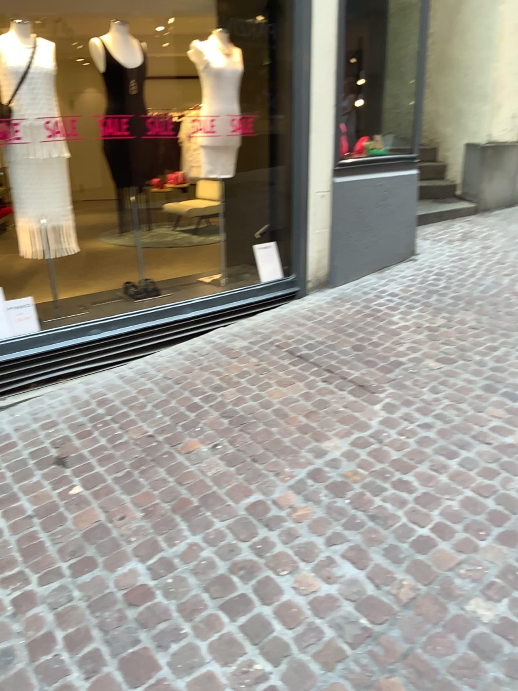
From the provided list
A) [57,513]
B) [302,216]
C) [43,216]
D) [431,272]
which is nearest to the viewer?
[57,513]

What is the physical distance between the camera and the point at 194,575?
2021 mm

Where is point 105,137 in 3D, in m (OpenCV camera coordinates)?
(-0.94, -1.23, 3.51)

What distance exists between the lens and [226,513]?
2.31 metres

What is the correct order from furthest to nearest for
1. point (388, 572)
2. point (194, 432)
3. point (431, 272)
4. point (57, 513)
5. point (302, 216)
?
1. point (431, 272)
2. point (302, 216)
3. point (194, 432)
4. point (57, 513)
5. point (388, 572)

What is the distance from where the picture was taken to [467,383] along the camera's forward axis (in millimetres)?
3096

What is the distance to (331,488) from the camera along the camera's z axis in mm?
2400

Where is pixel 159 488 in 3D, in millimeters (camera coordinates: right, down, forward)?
(-429, 654, 2482)

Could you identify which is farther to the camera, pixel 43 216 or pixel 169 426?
pixel 43 216

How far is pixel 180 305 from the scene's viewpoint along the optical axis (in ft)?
13.3

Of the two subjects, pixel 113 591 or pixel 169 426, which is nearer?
pixel 113 591

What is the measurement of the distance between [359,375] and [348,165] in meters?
2.31

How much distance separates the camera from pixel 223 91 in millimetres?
3941

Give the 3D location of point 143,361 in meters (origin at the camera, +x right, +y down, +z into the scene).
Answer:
(-0.74, 0.15, 3.65)

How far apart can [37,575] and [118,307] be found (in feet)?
7.02

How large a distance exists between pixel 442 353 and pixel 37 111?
2.72 metres

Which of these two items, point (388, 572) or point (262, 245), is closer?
point (388, 572)

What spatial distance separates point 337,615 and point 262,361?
6.10 feet

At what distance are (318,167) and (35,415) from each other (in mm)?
2669

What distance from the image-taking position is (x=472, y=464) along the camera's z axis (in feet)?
8.06

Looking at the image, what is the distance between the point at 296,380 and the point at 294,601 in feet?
4.97

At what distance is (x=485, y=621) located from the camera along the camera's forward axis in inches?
69.3

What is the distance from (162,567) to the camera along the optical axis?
2.06 meters
